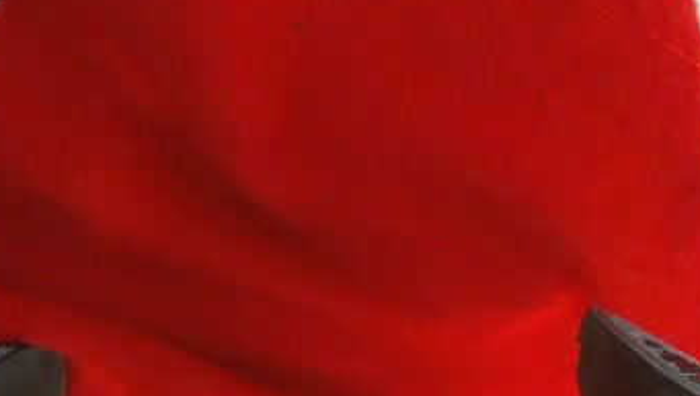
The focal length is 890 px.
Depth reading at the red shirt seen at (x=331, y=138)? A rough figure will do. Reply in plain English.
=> The camera sees the red shirt seen at (x=331, y=138) at a depth of 139 mm.
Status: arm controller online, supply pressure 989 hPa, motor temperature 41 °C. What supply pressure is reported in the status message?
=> 989 hPa
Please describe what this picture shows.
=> The picture shows a close view of smooth red fabric with soft folds, with the dark tips of a gripper visible at the lower corners.
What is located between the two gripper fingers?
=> Red fabric is located between the two gripper fingers.
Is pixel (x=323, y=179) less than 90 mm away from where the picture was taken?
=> No.
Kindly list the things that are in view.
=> Red fabric and two gripper fingers
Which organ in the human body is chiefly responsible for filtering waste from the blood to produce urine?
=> The kidney filters waste from the blood to produce urine.
